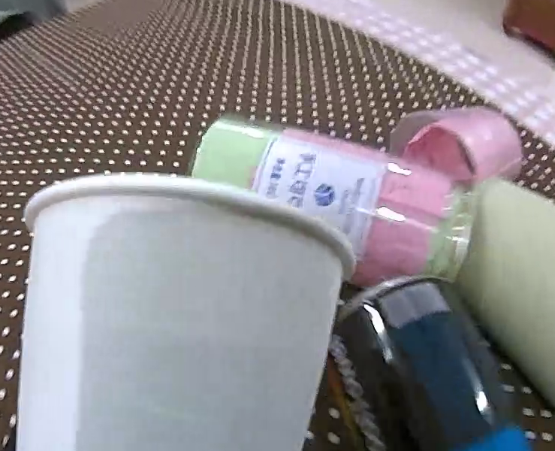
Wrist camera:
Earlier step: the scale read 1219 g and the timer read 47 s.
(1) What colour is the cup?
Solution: White
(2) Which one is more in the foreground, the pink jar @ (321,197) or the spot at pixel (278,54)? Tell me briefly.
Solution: The closer one is the pink jar @ (321,197).
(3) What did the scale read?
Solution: The scale read 1219 g.
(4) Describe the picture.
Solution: A white cup stands in front of a pink and green labelled container, a dark shiny object and a pale green rounded object on a dark cloth with light dots.
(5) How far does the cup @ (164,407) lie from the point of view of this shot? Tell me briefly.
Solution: Estimated at 58 millimetres.
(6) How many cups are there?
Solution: There is one cup.
